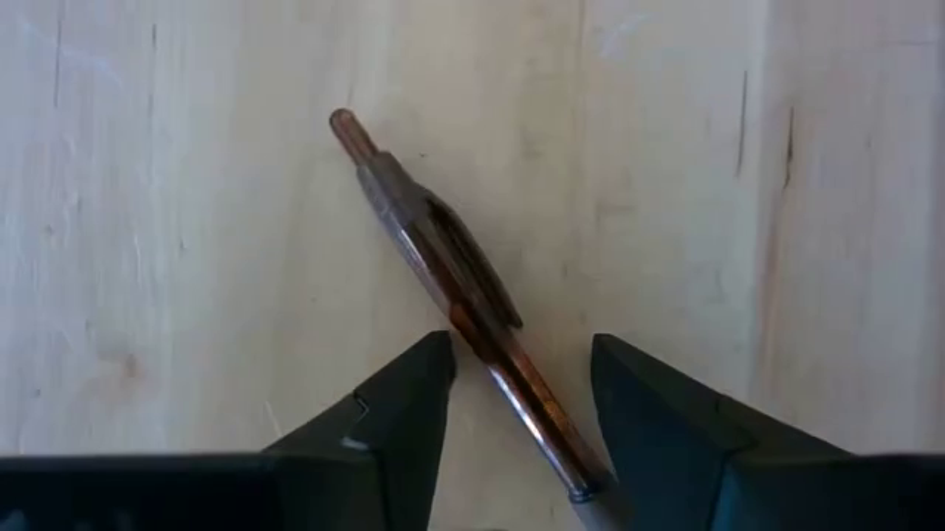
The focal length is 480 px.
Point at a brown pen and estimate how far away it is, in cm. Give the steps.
Position in the image: (443, 266)
Opposite edges: (346, 110), (595, 482)
Apparent span = sqrt((595 - 346)**2 + (482 - 110)**2) = 448 px
Real span ~ 9.6 cm
Depth = focal length * real span / apparent span = 480 * 9.6 / 448 = 10.3 cm
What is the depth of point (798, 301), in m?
0.11
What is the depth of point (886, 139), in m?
0.11
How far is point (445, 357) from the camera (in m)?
0.10
